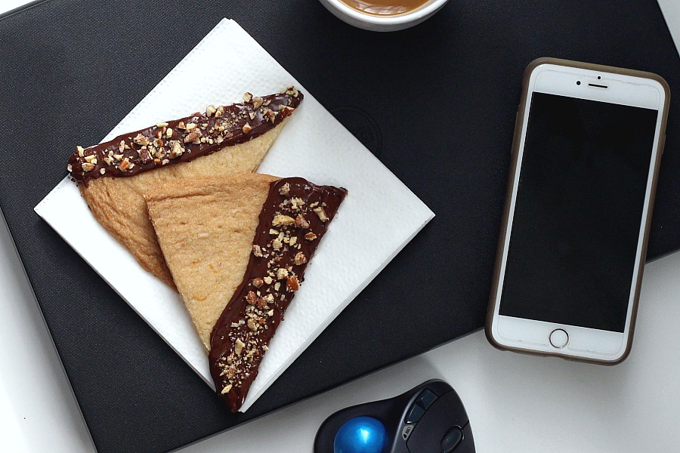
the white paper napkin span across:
7 in.
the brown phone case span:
6 in.
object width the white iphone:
3 in.
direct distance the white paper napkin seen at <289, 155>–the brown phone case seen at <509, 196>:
5 in.
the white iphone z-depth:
19 in.
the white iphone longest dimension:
6 in.
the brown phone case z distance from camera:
19 in.
